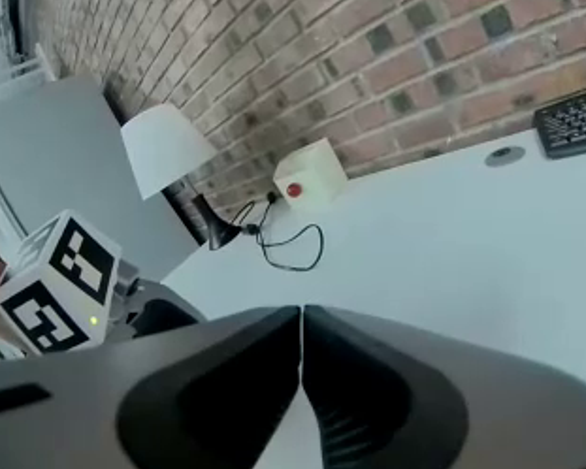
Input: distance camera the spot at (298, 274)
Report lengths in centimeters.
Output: That's 41.3 cm.
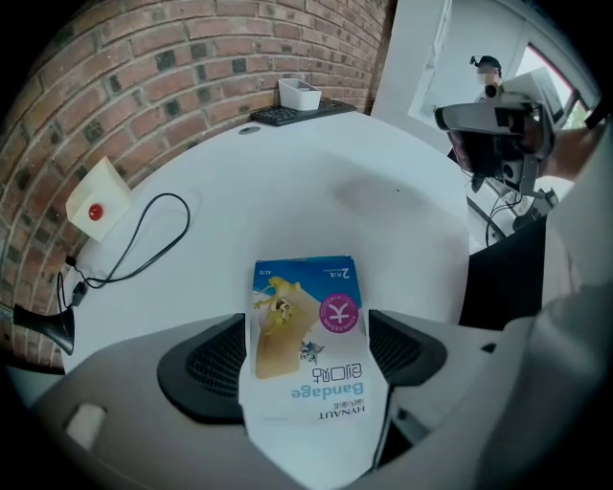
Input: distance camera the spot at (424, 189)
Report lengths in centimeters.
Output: That's 23.6 cm.
